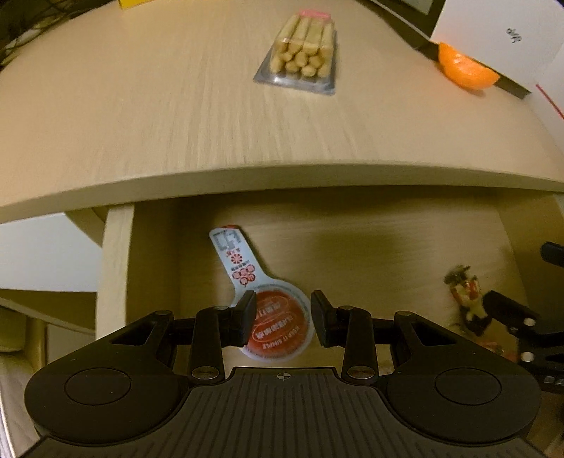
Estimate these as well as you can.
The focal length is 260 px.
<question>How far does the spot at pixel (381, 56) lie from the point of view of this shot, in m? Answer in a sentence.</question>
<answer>The spot at pixel (381, 56) lies at roughly 0.171 m from the camera.</answer>
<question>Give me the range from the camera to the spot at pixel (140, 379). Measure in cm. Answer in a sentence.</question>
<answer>The camera sees the spot at pixel (140, 379) at a depth of 5.3 cm.</answer>
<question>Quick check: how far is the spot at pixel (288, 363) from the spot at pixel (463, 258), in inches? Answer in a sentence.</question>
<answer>A straight line from the spot at pixel (288, 363) to the spot at pixel (463, 258) would be 7.9 in long.</answer>
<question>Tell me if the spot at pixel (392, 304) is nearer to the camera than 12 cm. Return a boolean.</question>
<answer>false</answer>
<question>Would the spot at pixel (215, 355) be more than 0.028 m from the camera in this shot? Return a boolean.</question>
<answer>true</answer>
